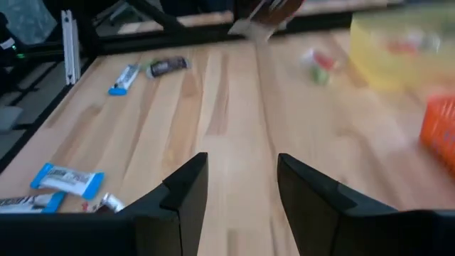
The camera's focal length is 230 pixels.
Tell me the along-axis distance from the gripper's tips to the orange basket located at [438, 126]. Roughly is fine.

13 cm.

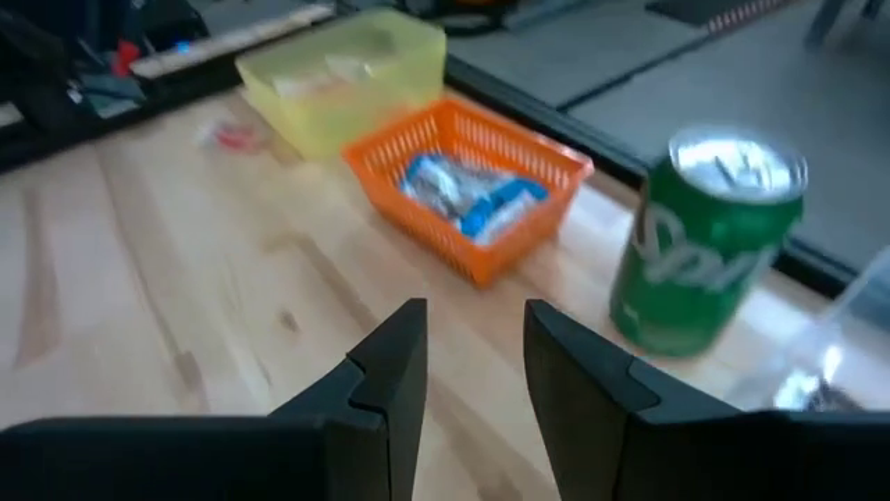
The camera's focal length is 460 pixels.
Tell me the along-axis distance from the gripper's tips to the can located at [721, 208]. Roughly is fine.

8 cm.

